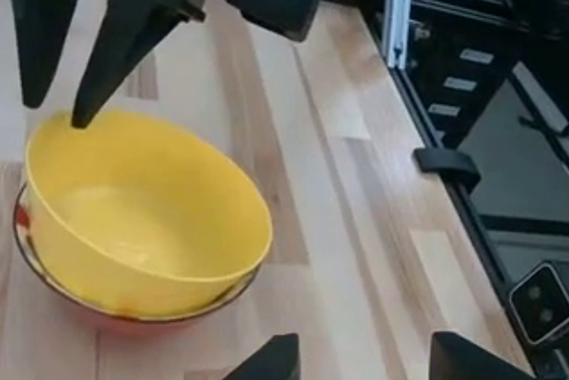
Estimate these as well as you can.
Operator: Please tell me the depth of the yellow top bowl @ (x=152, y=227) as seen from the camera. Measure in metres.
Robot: Approximately 0.324 metres
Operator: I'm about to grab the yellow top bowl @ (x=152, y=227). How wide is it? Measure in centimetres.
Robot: Approximately 11.4 centimetres
